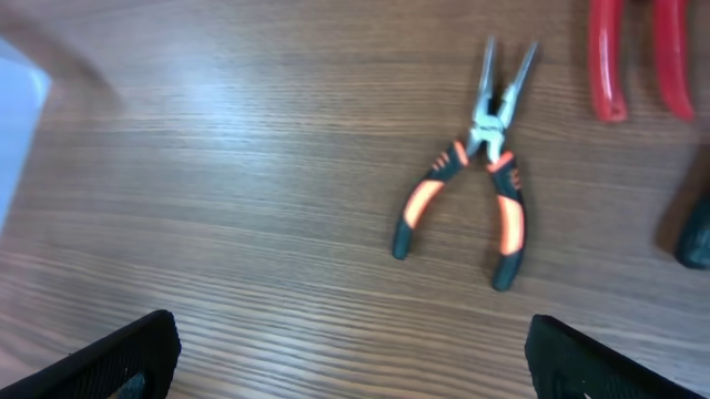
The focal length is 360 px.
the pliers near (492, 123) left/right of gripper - Right
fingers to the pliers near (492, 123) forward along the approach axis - 158 mm
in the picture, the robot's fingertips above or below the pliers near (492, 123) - Below
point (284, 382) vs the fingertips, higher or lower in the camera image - Lower
